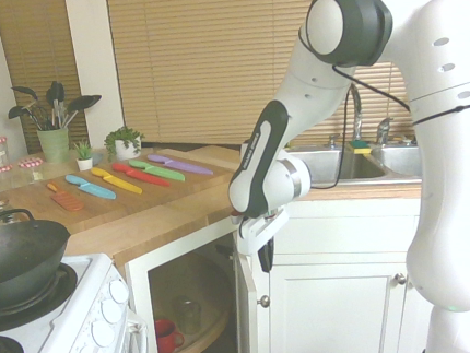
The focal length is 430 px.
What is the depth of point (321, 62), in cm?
67.0
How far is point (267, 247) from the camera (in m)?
1.07
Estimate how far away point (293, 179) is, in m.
0.88
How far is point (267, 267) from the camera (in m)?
1.09
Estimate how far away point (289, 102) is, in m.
0.73
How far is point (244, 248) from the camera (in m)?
0.99
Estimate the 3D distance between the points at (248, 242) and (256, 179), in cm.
20.9
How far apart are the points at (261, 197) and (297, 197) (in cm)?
10.5
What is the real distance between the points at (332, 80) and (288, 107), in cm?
8.4
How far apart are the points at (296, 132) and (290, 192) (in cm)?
16.0
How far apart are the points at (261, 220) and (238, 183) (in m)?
0.18
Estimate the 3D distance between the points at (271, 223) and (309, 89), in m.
0.41
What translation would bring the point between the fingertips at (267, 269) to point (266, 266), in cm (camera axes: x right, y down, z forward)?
-0.6, -1.1, -1.8
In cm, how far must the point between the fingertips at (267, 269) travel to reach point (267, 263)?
3.2
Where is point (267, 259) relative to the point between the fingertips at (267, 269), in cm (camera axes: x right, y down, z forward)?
-0.5, -2.9, -3.1
